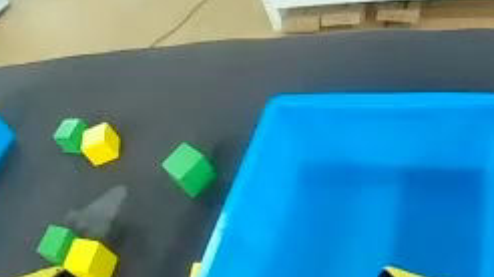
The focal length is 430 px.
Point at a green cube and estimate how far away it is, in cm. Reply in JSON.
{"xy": [187, 165], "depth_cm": 36.1}
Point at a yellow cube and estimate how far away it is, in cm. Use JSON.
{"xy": [89, 261], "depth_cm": 32.5}
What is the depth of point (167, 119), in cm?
46.4
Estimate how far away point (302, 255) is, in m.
0.290
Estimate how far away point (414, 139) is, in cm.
28.0
